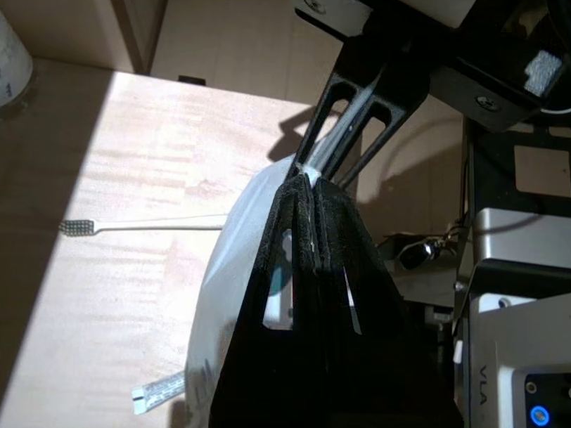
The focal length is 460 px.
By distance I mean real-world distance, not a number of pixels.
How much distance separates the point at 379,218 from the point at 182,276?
0.871 m

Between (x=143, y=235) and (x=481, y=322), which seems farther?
(x=481, y=322)

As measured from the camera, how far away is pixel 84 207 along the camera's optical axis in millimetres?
319

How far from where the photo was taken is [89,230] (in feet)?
1.017

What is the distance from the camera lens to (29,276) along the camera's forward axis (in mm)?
300

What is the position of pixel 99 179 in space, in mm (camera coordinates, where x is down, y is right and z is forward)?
(-25, -135, 328)

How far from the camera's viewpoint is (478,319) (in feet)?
1.379

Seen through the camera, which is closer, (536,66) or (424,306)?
(536,66)

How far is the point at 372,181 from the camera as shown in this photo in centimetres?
116.4

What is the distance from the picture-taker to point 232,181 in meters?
0.340

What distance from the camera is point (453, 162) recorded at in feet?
3.996

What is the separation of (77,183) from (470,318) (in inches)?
14.25

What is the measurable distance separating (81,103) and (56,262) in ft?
0.407

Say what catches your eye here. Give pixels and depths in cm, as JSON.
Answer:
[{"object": "small flat white strip", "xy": [159, 391], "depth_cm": 27.9}]

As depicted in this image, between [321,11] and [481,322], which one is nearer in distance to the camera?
[321,11]

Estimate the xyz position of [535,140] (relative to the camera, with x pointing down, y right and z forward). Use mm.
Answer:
(-77, 260, 485)

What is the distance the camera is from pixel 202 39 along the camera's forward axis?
122.6 centimetres

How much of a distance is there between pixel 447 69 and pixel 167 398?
0.789 ft
